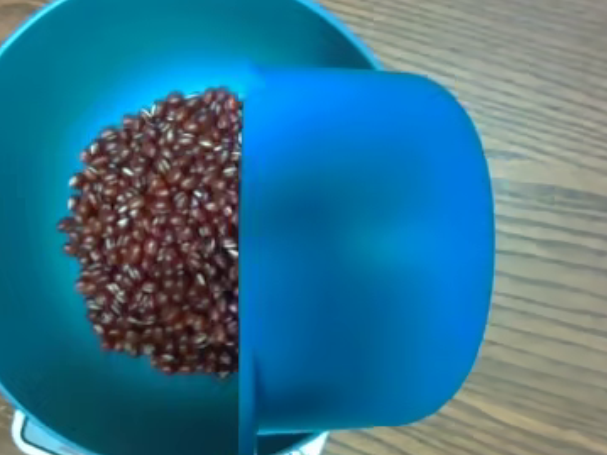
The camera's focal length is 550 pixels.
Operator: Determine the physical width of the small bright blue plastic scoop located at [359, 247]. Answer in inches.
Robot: About 1.7 inches, judging by the image.
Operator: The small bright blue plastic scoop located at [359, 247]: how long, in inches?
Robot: Maybe 2.6 inches.
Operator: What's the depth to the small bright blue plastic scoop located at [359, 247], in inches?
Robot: About 3.7 inches from the camera.
